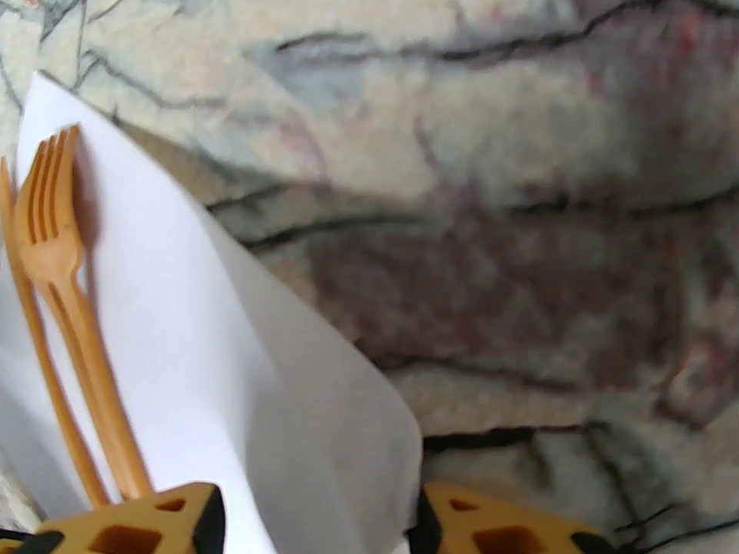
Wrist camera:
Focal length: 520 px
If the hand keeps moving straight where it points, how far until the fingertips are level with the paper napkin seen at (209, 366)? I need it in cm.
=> 3.0
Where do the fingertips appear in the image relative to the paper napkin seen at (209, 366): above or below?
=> below
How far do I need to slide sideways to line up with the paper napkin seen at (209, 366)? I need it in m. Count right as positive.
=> -0.029
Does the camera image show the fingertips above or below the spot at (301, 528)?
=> above
